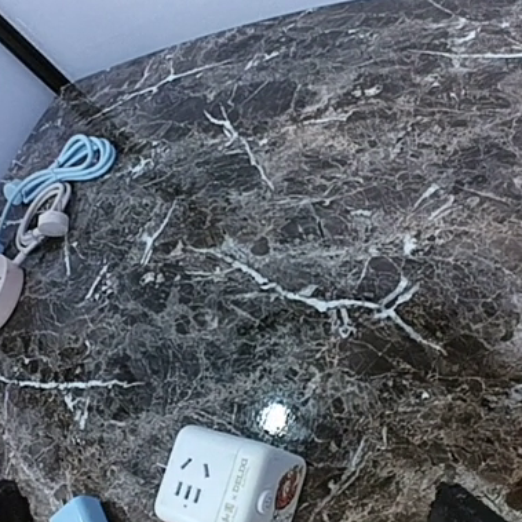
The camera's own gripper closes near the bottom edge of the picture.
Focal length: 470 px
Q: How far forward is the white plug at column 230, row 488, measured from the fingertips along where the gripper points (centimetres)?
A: Roughly 8.7 cm
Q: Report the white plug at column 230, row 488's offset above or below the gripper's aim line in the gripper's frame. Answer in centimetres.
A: Down 9.8 cm
